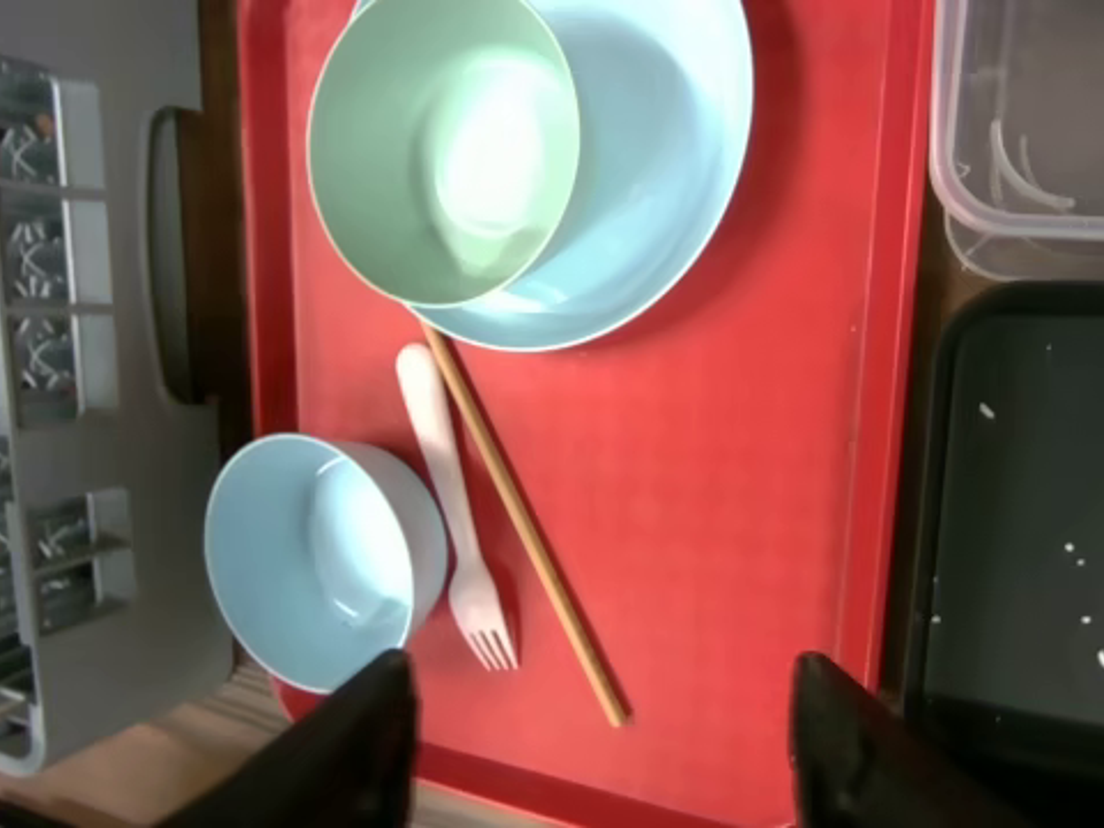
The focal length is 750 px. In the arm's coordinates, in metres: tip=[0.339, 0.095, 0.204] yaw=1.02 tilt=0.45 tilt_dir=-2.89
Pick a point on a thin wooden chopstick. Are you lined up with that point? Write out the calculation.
Thin wooden chopstick: at (449, 366)
Where the gripper would land: (783, 442)
Error right in the picture ≈ -0.147 m
Error up in the picture ≈ 0.027 m
Picture right, in the arm's axes = (cos(yaw), sin(yaw)) = (cos(1.02), sin(1.02)) = (0.523, 0.852)
Picture up, in the arm's axes = (-sin(yaw), cos(yaw)) = (-0.852, 0.523)
Move = error right × picture right + error up × picture up = -0.147 × (0.523, 0.852) + 0.027 × (-0.852, 0.523) = (-0.100, -0.111) m
New position = tip + move = (0.339, 0.095) + (-0.100, -0.111) = (0.239, -0.016) m
Length of the move = √((-0.100)² + (-0.111)²) = 0.149 m
Lined up (within 0.02 m)? 0.149 ≥ 0.02, so no
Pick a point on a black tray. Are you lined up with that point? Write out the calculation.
Black tray: at (1056, 355)
Where the gripper would land: (783, 442)
Error right in the picture ≈ 0.091 m
Error up in the picture ≈ 0.036 m
Picture right, in the arm's axes = (cos(yaw), sin(yaw)) = (cos(1.02), sin(1.02)) = (0.523, 0.852)
Picture up, in the arm's axes = (-sin(yaw), cos(yaw)) = (-0.852, 0.523)
Move = error right × picture right + error up × picture up = 0.091 × (0.523, 0.852) + 0.036 × (-0.852, 0.523) = (0.017, 0.096) m
New position = tip + move = (0.339, 0.095) + (0.017, 0.096) = (0.356, 0.191) m
Length of the move = √(0.017² + 0.096²) = 0.097 m
Lined up (within 0.02 m)? 0.097 ≥ 0.02, so no
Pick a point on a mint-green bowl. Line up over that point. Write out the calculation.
Mint-green bowl: at (442, 118)
Where the gripper would land: (783, 442)
Error right in the picture ≈ -0.148 m
Error up in the picture ≈ 0.134 m
Picture right, in the arm's axes = (cos(yaw), sin(yaw)) = (cos(1.02), sin(1.02)) = (0.523, 0.852)
Picture up, in the arm's axes = (-sin(yaw), cos(yaw)) = (-0.852, 0.523)
Move = error right × picture right + error up × picture up = -0.148 × (0.523, 0.852) + 0.134 × (-0.852, 0.523) = (-0.192, -0.056) m
New position = tip + move = (0.339, 0.095) + (-0.192, -0.056) = (0.147, 0.039) m
Length of the move = √((-0.192)² + (-0.056)²) = 0.200 m
Lined up to begin with (within 0.02 m)? 0.200 ≥ 0.02, so no
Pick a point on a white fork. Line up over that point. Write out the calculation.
White fork: at (474, 589)
Where the gripper would land: (783, 442)
Error right in the picture ≈ -0.136 m
Error up in the picture ≈ -0.075 m
Picture right, in the arm's axes = (cos(yaw), sin(yaw)) = (cos(1.02), sin(1.02)) = (0.523, 0.852)
Picture up, in the arm's axes = (-sin(yaw), cos(yaw)) = (-0.852, 0.523)
Move = error right × picture right + error up × picture up = -0.136 × (0.523, 0.852) + (-0.075) × (-0.852, 0.523) = (-0.007, -0.155) m
New position = tip + move = (0.339, 0.095) + (-0.007, -0.155) = (0.332, -0.060) m
Length of the move = √((-0.007)² + (-0.155)²) = 0.155 m
Lined up to begin with (within 0.02 m)? 0.155 ≥ 0.02, so no
